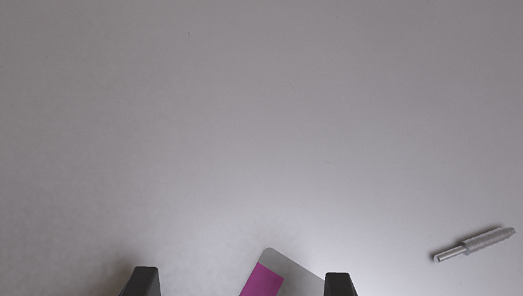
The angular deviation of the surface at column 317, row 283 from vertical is 90 deg.
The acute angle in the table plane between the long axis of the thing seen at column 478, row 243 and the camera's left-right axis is 18 deg.
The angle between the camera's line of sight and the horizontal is 65 deg.
